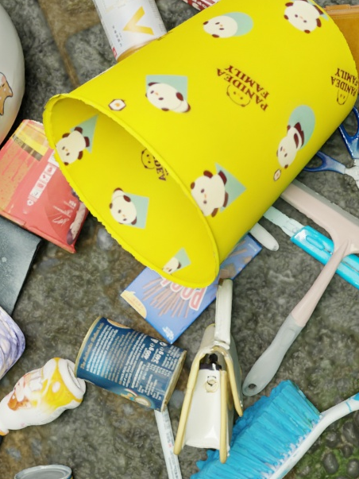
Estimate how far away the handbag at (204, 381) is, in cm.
78.8
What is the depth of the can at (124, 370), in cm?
83.3
